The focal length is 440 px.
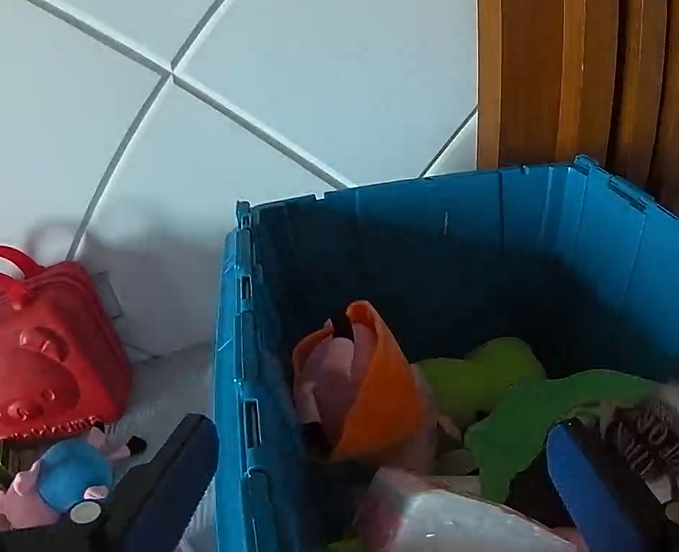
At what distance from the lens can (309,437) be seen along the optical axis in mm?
304

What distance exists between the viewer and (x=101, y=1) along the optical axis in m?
0.426

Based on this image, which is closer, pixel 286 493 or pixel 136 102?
pixel 286 493

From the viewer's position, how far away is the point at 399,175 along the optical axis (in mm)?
686

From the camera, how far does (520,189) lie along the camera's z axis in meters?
0.464

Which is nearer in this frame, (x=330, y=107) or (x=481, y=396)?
(x=481, y=396)

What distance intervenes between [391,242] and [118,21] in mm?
450

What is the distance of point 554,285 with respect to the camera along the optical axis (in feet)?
1.674

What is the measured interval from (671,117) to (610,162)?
17.4cm

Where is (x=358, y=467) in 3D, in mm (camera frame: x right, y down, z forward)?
(13, 143, 311)

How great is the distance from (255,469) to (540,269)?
449 millimetres

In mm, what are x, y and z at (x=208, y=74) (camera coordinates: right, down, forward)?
(-176, -265, 526)

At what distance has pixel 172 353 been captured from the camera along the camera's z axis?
70.1 cm

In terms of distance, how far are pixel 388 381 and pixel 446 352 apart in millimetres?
238

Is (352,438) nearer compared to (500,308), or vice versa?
(352,438)

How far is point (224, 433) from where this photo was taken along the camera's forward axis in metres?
0.211

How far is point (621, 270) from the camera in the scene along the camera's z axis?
0.392 meters

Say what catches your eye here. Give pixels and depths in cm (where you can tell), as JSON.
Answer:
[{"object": "tissue pack", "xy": [467, 539]}, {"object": "blue crate", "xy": [654, 258], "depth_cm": 34.3}]
